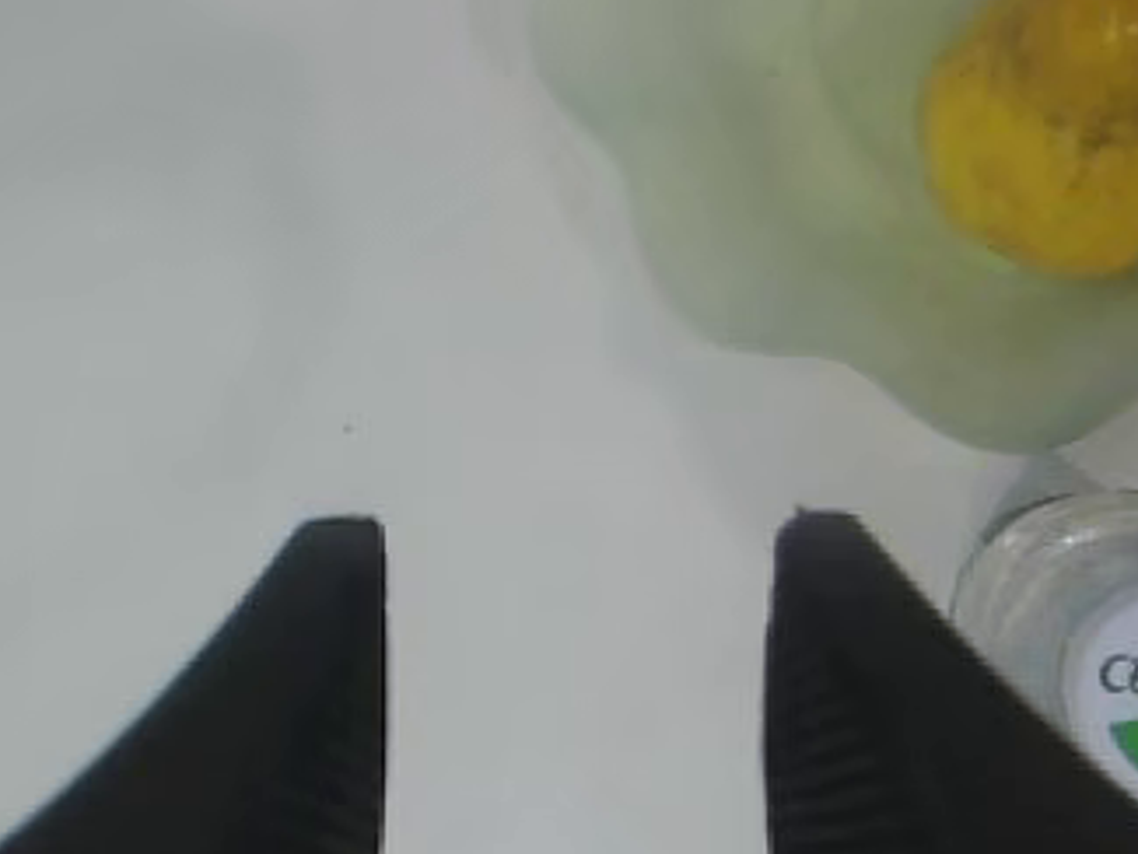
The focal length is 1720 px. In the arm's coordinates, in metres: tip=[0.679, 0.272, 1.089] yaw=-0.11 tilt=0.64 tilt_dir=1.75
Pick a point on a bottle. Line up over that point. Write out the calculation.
Bottle: pixel (1111, 603)
Spot straight below the gripper: (814, 621)
Error right in the picture ≈ 0.050 m
Error up in the picture ≈ 0.004 m
Picture right, in the arm's axes = (cos(yaw), sin(yaw)) = (cos(-0.11), sin(-0.11)) = (0.994, -0.110)
Picture up, in the arm's axes = (-sin(yaw), cos(yaw)) = (0.110, 0.994)
Move = error right × picture right + error up × picture up = 0.050 × (0.994, -0.110) + 0.004 × (0.110, 0.994) = (0.050, -0.002) m
New position = tip + move = (0.679, 0.272) + (0.050, -0.002) = (0.729, 0.270) m
Distance to move = √(0.050² + (-0.002)²) = 0.050 m
Lined up to begin with (within 0.02 m)? 0.050 ≥ 0.02, so no
